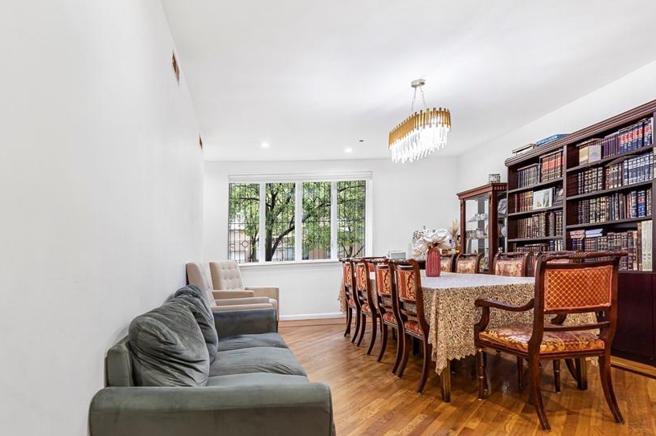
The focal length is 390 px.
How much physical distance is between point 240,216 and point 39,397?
602cm

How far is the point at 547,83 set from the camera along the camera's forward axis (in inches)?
164

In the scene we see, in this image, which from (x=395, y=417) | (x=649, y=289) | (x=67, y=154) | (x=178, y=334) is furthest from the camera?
(x=649, y=289)

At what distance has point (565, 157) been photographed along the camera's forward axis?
4473 millimetres

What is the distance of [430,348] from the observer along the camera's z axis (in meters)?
3.13

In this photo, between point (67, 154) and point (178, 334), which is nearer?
point (67, 154)

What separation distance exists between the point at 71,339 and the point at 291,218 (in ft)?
19.4

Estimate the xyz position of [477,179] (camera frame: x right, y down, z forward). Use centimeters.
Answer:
(234, -60, 652)

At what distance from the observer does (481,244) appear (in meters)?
6.00

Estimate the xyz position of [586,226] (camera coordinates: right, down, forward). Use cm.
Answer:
(261, 10, 431)

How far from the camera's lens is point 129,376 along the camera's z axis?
53.4 inches

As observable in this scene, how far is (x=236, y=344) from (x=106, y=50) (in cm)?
185

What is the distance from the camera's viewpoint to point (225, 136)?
5.38m

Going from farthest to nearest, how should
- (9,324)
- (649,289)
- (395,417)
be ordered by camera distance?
1. (649,289)
2. (395,417)
3. (9,324)

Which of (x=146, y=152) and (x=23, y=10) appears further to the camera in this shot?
(x=146, y=152)

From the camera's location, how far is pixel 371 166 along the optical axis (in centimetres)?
706

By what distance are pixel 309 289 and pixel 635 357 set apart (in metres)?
4.30

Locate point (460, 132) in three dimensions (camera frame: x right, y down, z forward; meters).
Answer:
(1.81, -1.18, 5.72)

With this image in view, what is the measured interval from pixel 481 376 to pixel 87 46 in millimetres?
2927

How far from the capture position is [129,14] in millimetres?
1729

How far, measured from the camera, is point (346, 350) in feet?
14.1

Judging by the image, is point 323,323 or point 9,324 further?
point 323,323

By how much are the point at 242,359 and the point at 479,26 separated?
282 cm
